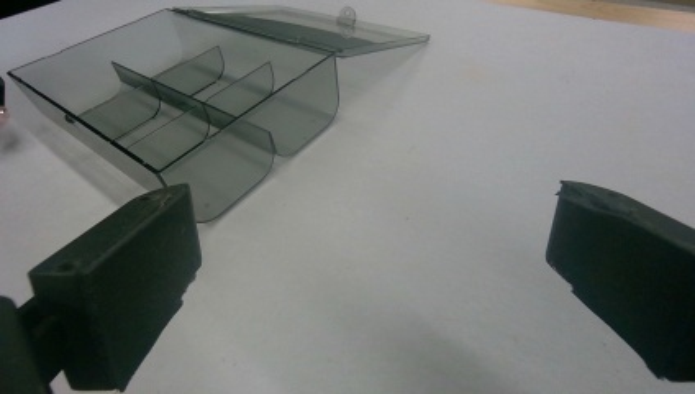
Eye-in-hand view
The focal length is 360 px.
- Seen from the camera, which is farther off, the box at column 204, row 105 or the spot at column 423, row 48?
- the spot at column 423, row 48
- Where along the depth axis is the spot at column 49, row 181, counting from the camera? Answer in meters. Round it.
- 0.22 meters
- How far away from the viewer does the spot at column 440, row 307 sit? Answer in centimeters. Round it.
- 14 centimeters
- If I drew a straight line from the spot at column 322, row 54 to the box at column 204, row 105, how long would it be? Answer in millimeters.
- 79 millimeters
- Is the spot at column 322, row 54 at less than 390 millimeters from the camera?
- yep
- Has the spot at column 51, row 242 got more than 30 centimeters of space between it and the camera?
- nope
